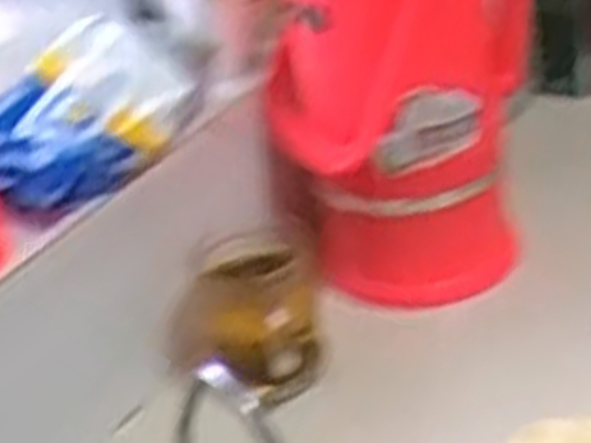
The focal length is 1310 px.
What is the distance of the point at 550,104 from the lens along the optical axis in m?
1.270

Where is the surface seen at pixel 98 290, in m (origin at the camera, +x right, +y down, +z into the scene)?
(-0.141, 0.049, 0.958)

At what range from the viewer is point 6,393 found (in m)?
0.916

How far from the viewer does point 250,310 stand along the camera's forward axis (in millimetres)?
900

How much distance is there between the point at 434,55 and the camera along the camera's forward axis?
0.950 metres

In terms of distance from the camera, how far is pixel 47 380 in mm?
930

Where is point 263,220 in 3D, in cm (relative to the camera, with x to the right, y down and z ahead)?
(-2.3, -0.1, 98.7)

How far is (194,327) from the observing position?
979mm

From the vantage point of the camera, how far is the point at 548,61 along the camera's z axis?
1.239 metres

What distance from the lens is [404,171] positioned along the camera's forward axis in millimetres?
959

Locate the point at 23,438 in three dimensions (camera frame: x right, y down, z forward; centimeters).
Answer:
(-18.7, 15.0, 92.0)

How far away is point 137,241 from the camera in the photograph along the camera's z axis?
968mm
